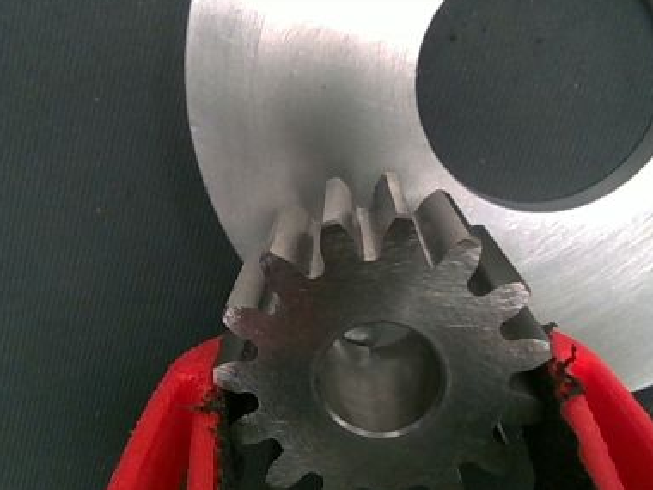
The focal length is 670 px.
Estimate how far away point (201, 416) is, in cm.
7.6
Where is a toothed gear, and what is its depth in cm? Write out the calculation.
Pixel: (372, 317)
Opposite edges: (243, 272), (501, 424)
Apparent size = sqrt((501 - 243)^2 + (424 - 272)^2) = 299 px
Actual size ≈ 3.7 cm
Depth = focal length * actual size / apparent size = 670 * 3.7 / 299 = 8.3 cm
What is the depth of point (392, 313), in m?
0.077
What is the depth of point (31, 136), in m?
0.134
